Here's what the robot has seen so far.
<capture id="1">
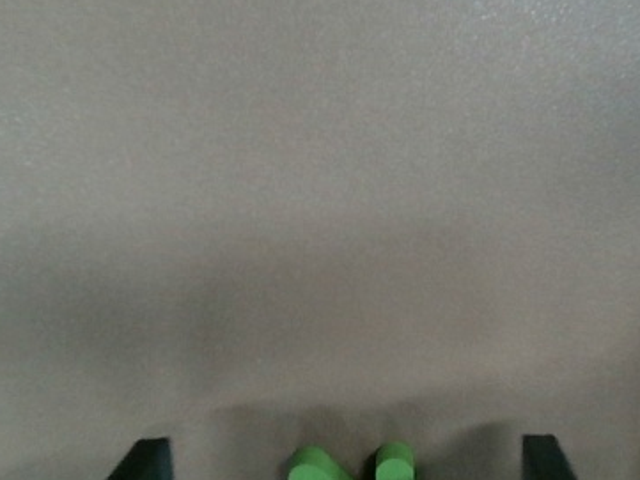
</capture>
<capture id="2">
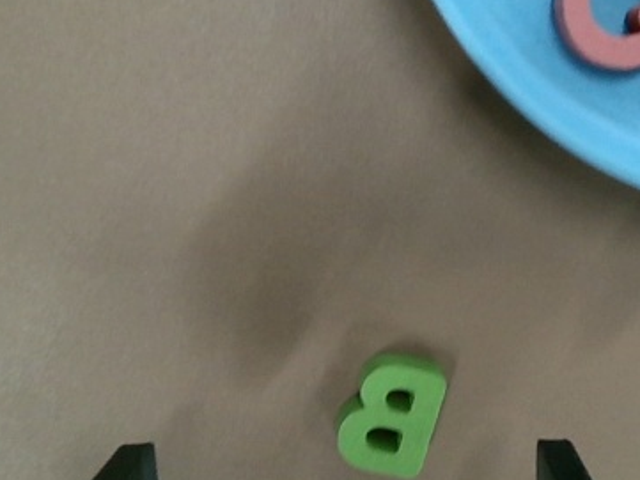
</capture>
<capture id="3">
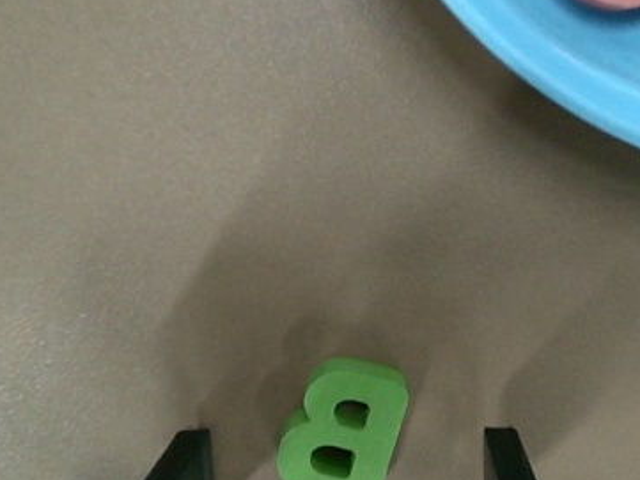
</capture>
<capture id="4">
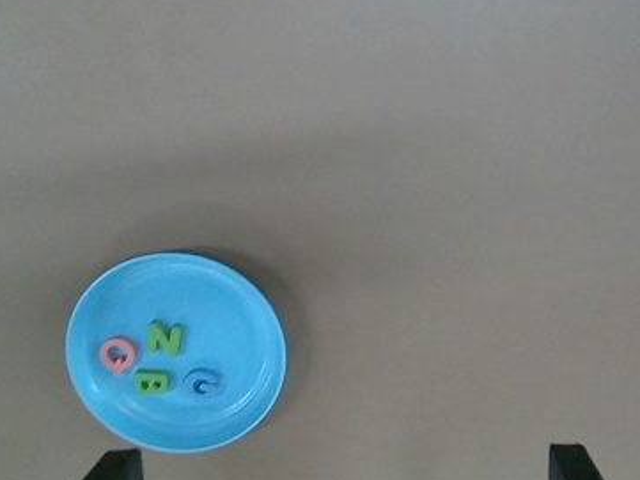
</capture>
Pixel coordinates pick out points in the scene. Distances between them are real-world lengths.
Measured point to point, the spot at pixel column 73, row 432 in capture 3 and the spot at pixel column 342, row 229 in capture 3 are 3.0 inches apart.
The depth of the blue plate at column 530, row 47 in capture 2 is 6.3 inches.
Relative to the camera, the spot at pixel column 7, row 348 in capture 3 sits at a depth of 6.3 inches.
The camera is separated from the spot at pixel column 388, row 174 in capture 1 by 6.2 inches.
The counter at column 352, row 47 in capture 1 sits 6.1 inches from the camera.
